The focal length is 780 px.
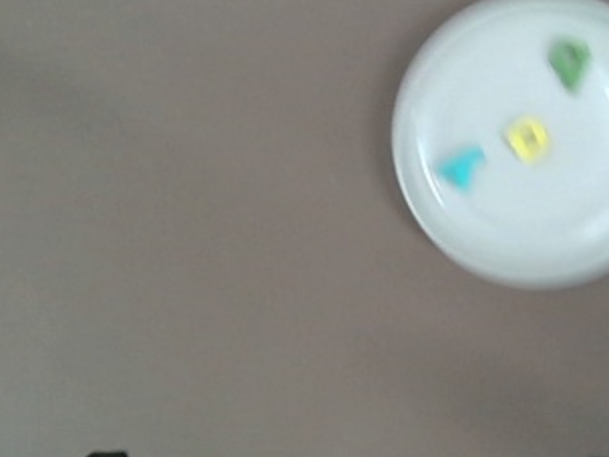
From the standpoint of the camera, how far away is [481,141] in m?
0.532

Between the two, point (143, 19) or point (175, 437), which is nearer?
point (143, 19)

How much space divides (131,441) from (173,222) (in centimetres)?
18.9

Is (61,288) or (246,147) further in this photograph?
(61,288)

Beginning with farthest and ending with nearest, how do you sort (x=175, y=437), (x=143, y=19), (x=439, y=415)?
(x=175, y=437) → (x=439, y=415) → (x=143, y=19)

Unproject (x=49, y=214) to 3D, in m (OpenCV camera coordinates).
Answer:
(-0.188, -0.011, 0.613)

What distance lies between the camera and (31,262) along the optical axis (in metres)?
0.627

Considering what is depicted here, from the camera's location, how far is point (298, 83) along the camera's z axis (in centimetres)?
55.0

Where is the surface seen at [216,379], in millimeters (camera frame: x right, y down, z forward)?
(-66, 117, 626)

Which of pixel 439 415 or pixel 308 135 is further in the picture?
pixel 439 415

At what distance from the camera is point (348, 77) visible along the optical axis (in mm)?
542

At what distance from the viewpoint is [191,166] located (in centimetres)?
58.2

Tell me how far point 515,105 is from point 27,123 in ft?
1.157

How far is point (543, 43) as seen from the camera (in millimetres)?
504

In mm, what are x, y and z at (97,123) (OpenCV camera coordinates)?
(-147, -76, 586)

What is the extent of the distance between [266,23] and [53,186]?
203mm

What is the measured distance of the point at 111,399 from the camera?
648 millimetres

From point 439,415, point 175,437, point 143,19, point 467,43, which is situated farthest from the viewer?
point 175,437

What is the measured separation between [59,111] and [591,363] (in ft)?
1.423

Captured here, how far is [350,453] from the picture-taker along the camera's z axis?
2.045 ft

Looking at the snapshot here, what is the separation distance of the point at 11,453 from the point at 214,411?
0.176m

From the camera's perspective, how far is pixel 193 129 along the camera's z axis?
574mm

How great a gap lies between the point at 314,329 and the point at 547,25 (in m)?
0.280
